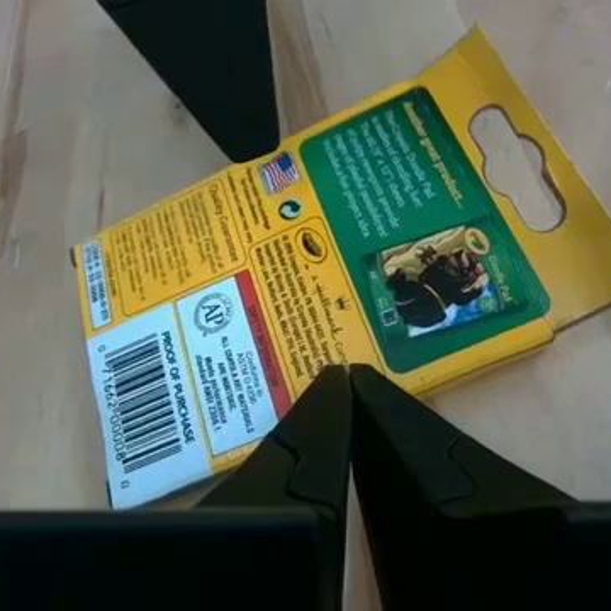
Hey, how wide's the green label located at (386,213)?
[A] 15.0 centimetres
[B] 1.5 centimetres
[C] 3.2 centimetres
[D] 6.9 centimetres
C

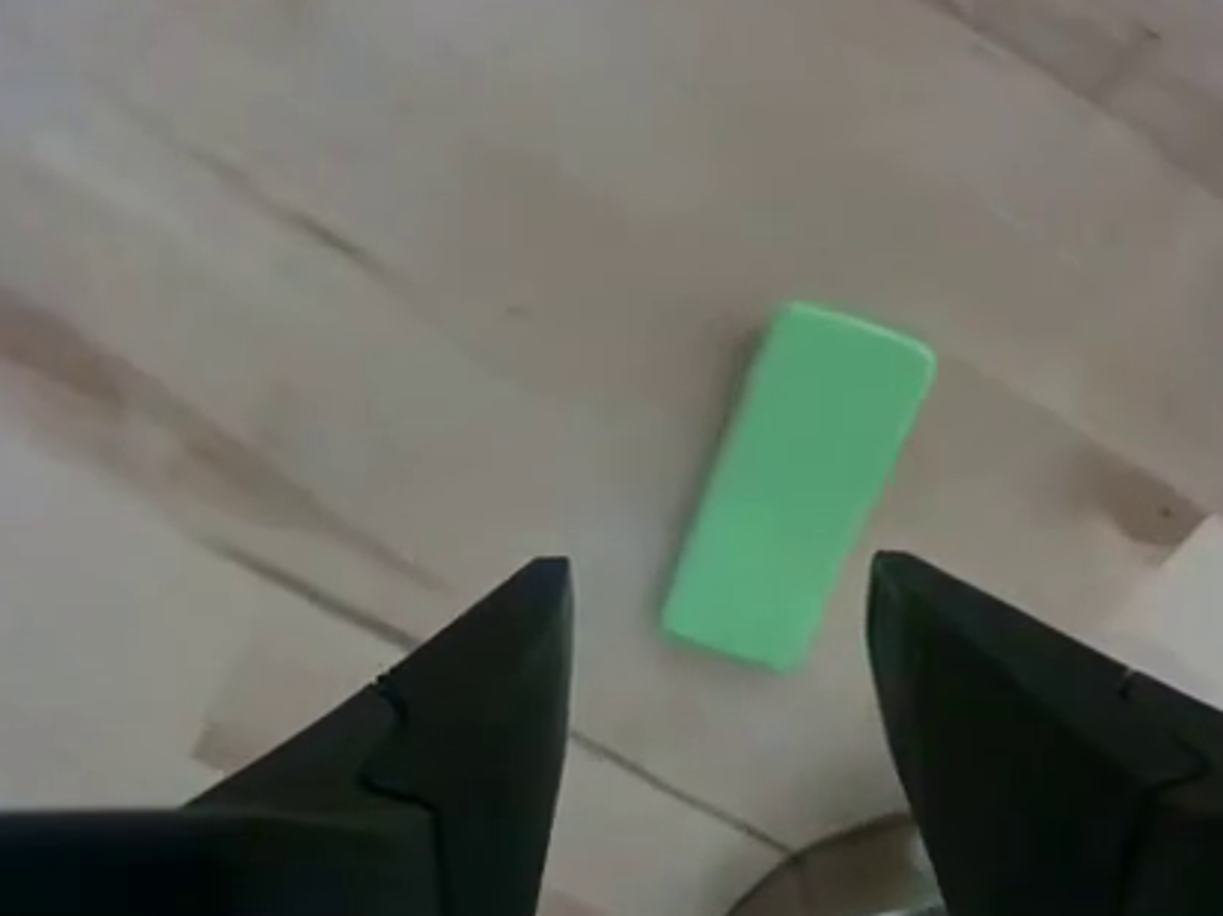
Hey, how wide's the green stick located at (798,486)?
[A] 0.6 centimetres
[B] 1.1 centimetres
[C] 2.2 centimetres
C

